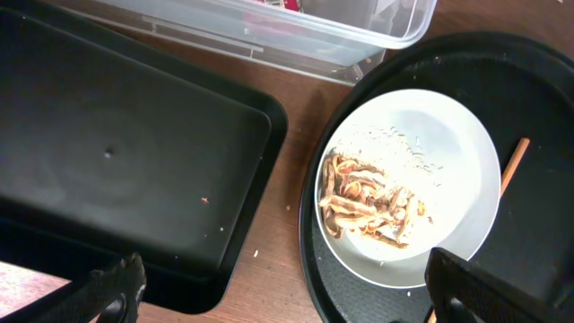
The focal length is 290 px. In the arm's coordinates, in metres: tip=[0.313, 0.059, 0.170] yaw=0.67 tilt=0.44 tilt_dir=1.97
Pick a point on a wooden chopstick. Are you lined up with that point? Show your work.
Wooden chopstick: at (525, 142)
Where the gripper would land: (263, 192)
Gap right in the picture ≈ 0.275 m
Gap up in the picture ≈ 0.050 m
Picture right, in the arm's axes = (cos(yaw), sin(yaw)) = (cos(0.67), sin(0.67)) = (0.784, 0.621)
Picture up, in the arm's axes = (-sin(yaw), cos(yaw)) = (-0.621, 0.784)
Move = gap right × picture right + gap up × picture up = 0.275 × (0.784, 0.621) + 0.050 × (-0.621, 0.784) = (0.185, 0.210) m
New position = tip + move = (0.313, 0.059) + (0.185, 0.210) = (0.498, 0.269) m
Length of the move = √(0.185² + 0.210²) = 0.280 m
Lined up (within 0.02 m)? 0.280 ≥ 0.02, so no
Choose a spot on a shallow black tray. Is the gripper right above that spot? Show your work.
Shallow black tray: at (136, 135)
Where the gripper would land: (263, 192)
Gap right in the picture ≈ -0.111 m
Gap up in the picture ≈ 0.050 m
Picture right, in the arm's axes = (cos(yaw), sin(yaw)) = (cos(0.67), sin(0.67)) = (0.784, 0.621)
Picture up, in the arm's axes = (-sin(yaw), cos(yaw)) = (-0.621, 0.784)
Move = gap right × picture right + gap up × picture up = -0.111 × (0.784, 0.621) + 0.050 × (-0.621, 0.784) = (-0.118, -0.030) m
New position = tip + move = (0.313, 0.059) + (-0.118, -0.030) = (0.195, 0.029) m
Length of the move = √((-0.118)² + (-0.030)²) = 0.122 m
Lined up (within 0.02 m)? 0.122 ≥ 0.02, so no
